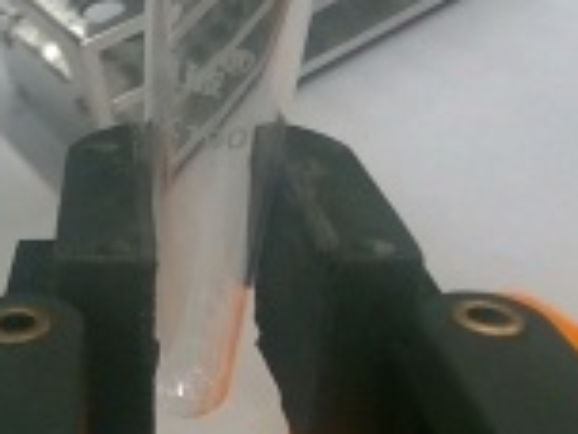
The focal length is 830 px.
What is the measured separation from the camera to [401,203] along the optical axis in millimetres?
329

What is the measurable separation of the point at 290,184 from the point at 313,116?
0.288 metres

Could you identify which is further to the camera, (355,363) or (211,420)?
(211,420)

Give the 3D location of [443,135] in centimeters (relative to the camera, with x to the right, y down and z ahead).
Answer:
(6.2, -3.4, 35.8)

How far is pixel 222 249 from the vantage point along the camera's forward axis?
89 mm

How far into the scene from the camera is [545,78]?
0.382 meters

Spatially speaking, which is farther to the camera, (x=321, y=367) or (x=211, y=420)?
(x=211, y=420)

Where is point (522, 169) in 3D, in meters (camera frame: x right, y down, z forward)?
(0.088, -0.019, 0.341)

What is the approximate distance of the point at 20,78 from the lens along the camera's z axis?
37.2 cm

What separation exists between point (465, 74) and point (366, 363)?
0.324 m

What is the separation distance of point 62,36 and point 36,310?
0.251 metres

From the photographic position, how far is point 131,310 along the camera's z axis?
0.073m

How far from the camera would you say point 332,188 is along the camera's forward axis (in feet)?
0.281

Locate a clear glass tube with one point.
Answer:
[222, 74]

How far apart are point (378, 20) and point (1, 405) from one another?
36.1cm

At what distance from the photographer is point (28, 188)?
0.344 metres

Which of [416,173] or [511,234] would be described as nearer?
[511,234]

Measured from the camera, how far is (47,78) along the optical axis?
34.0 centimetres
